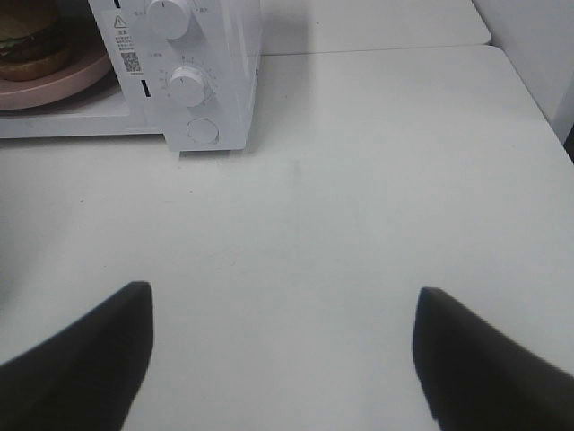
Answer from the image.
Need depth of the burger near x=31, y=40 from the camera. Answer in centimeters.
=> About 56.0 centimeters.
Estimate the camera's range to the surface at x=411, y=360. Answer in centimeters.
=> About 35.4 centimeters.
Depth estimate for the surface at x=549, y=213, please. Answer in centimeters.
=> About 44.5 centimeters.
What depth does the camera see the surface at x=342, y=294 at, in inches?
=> About 15.7 inches.
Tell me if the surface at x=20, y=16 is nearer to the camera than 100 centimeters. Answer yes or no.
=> Yes.
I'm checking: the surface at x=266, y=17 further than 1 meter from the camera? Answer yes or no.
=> No.
